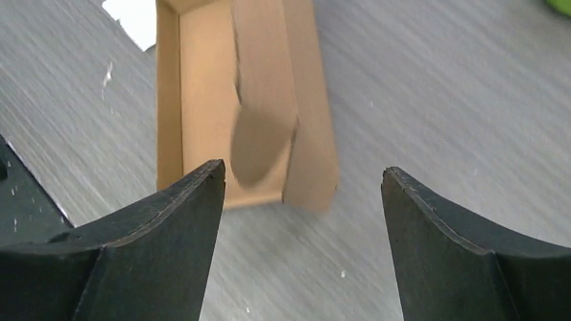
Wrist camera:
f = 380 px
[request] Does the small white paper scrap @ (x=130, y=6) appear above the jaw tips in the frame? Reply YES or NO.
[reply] YES.
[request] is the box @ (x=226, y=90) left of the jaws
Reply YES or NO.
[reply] YES
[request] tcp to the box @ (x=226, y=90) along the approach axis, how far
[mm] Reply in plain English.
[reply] That'd be 153 millimeters.
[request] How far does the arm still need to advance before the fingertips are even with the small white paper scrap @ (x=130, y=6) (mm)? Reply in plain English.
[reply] Close to 243 millimeters.
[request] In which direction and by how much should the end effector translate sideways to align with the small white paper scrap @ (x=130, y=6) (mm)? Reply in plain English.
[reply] Approximately 172 millimeters to the left.
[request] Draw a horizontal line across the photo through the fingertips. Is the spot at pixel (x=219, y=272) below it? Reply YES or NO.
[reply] YES.
